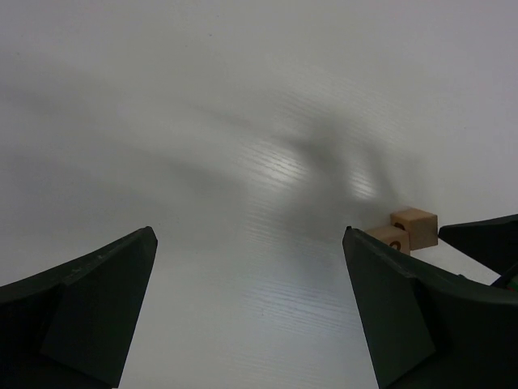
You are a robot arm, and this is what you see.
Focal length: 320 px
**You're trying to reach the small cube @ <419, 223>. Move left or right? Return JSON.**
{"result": "right"}

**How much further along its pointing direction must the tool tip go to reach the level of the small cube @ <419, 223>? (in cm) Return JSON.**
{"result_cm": 8.4}

